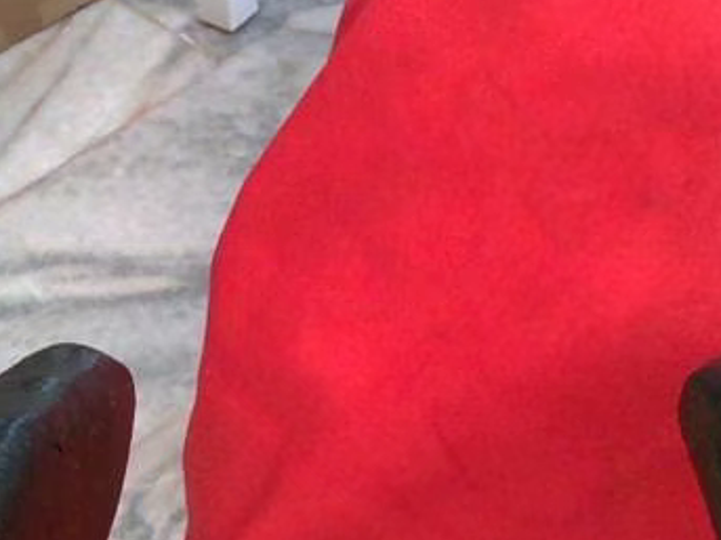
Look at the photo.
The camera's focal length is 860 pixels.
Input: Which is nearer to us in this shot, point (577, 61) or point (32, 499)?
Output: point (32, 499)
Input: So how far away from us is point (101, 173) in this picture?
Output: 80.6cm
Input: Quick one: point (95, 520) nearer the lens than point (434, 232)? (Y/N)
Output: Y
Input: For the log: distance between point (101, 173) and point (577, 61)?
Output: 63.7cm
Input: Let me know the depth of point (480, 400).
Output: 26.3cm
